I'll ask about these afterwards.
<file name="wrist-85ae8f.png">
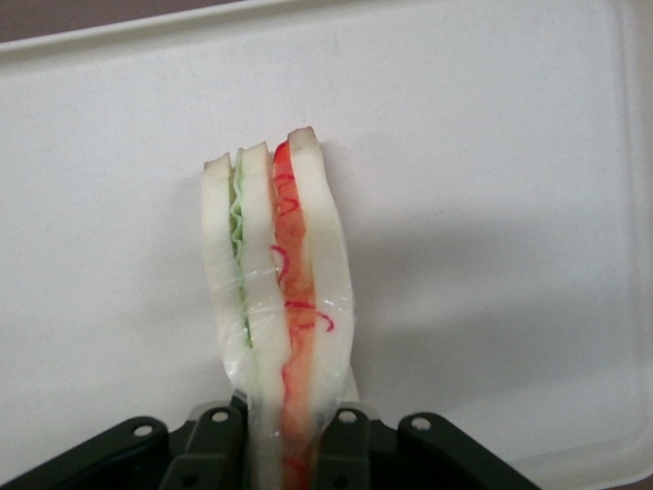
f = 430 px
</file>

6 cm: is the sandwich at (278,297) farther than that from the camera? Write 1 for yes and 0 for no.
1

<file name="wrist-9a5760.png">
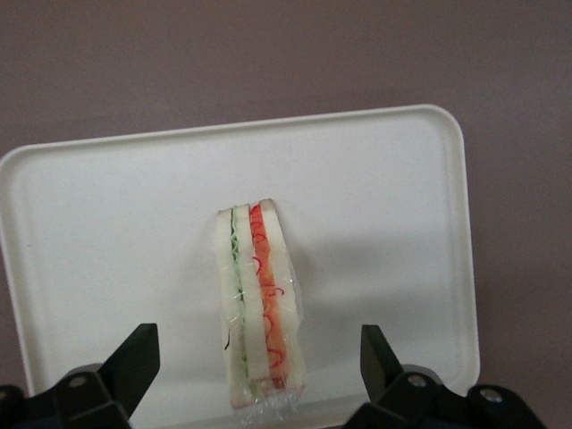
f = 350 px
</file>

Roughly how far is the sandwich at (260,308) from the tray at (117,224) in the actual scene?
14.3 cm

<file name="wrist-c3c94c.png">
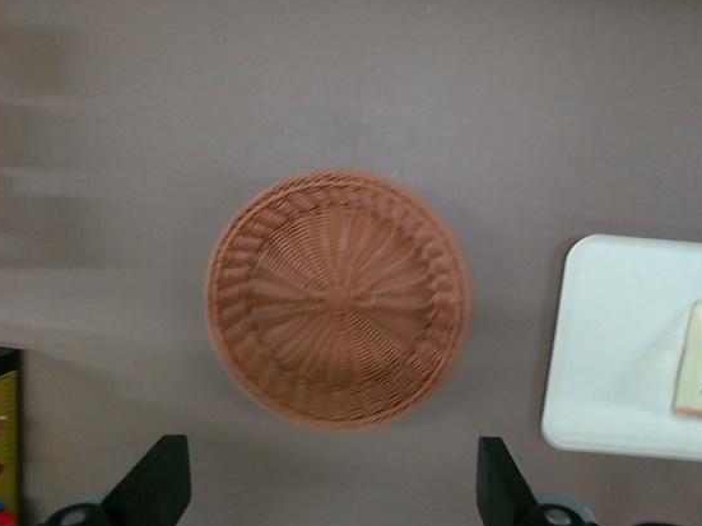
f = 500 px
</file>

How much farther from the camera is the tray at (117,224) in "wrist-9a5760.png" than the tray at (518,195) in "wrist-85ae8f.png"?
6.7 cm

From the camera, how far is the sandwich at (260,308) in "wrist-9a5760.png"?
22.4 cm

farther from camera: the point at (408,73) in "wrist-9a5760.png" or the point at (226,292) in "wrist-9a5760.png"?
the point at (408,73) in "wrist-9a5760.png"

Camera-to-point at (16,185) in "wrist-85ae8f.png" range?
19.6 cm

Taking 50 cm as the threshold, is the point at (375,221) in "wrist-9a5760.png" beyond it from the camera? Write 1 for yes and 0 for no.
0

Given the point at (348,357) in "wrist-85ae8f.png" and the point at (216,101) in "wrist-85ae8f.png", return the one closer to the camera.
the point at (348,357) in "wrist-85ae8f.png"

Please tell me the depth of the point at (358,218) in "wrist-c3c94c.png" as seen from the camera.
57.6 cm

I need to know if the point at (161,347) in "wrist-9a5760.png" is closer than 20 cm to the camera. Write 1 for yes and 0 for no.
0

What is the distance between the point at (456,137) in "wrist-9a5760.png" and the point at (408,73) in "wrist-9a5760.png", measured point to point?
6.8 cm

